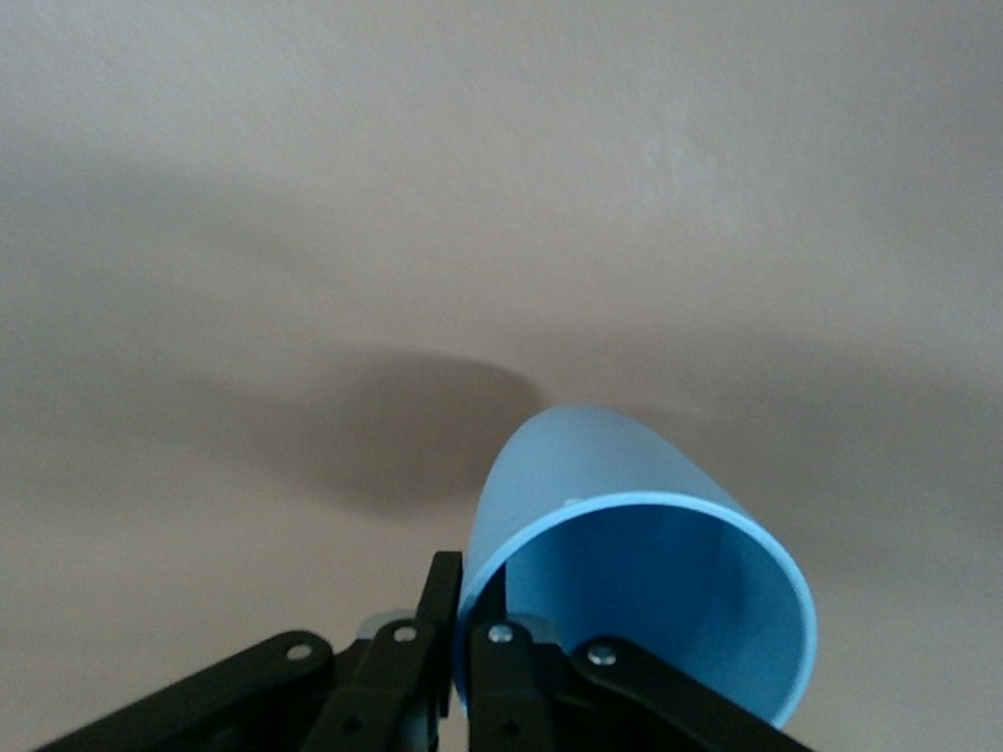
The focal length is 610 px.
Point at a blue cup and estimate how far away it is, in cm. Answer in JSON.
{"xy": [618, 541], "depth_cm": 22.3}
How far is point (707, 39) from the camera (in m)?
0.23
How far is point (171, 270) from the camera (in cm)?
24.3
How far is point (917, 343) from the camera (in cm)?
28.2
